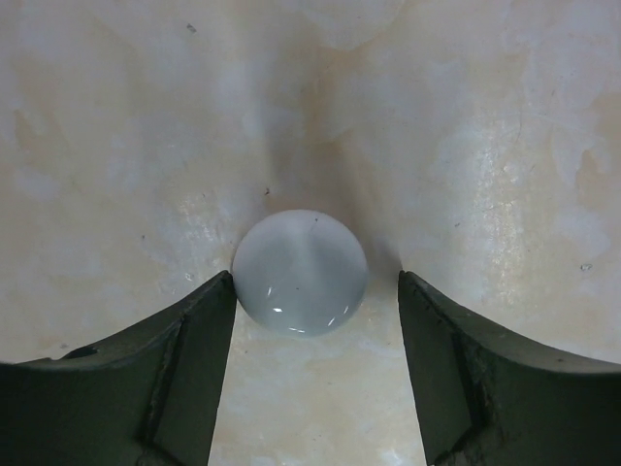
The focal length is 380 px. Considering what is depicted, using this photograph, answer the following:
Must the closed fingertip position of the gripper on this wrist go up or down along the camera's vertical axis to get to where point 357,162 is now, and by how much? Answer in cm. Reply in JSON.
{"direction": "up", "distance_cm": 4.5}

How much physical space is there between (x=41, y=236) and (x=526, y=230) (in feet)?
0.63

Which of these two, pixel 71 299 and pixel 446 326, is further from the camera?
pixel 71 299

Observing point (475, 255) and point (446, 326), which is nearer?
point (446, 326)

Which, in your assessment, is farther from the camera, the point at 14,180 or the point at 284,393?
the point at 284,393

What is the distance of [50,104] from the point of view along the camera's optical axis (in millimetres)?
135

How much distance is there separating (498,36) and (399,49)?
3.2 cm

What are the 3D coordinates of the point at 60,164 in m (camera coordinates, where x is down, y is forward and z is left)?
(-0.026, 0.142, 0.097)

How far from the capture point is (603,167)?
135 mm

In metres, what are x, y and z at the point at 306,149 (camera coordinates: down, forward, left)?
(-0.030, 0.137, 0.003)

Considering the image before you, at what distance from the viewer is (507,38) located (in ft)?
0.40

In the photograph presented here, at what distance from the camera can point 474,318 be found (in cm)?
9.6

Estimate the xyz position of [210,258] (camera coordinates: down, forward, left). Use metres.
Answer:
(0.010, 0.152, 0.042)

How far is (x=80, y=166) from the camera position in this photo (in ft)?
0.47

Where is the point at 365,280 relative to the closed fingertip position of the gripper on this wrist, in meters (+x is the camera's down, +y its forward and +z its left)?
(-0.001, -0.003, -0.018)

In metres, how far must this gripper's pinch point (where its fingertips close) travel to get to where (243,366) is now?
0.06

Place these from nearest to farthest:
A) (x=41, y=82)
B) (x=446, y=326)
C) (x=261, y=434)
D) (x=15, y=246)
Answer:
(x=446, y=326) < (x=41, y=82) < (x=15, y=246) < (x=261, y=434)

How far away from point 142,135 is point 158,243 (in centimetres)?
4.2

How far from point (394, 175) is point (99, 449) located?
0.12 meters

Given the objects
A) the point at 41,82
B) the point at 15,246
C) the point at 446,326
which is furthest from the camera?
the point at 15,246

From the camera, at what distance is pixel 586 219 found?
0.14m

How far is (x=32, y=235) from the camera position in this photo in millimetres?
152

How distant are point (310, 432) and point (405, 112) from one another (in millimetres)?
149

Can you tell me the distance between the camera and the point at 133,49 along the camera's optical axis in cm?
12.8

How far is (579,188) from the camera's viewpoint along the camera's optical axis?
137 mm

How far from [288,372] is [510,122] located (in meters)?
0.13

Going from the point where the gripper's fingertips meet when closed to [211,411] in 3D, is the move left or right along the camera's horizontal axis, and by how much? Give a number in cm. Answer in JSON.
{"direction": "left", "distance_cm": 3.3}
